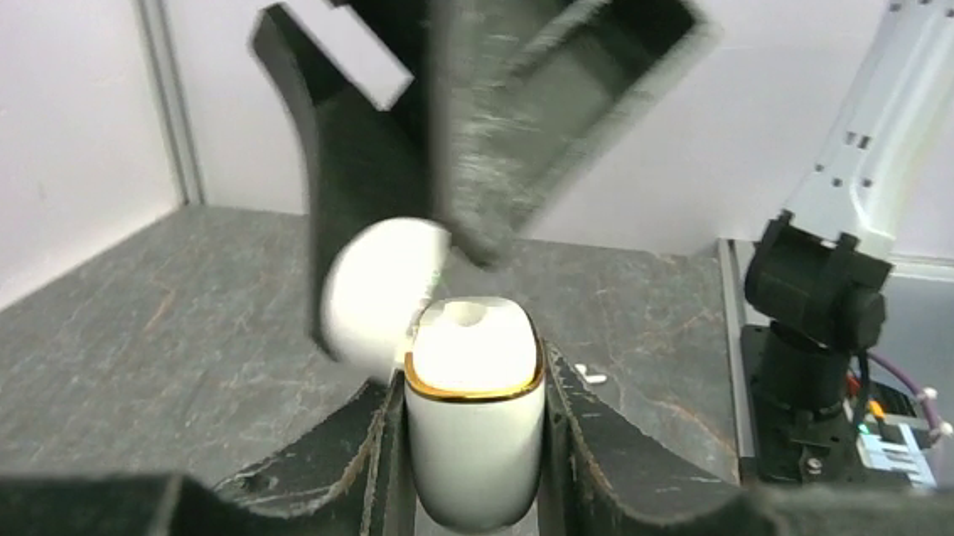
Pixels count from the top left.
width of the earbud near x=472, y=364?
approx. 0.8 in

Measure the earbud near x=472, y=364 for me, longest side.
approx. 1.5 in

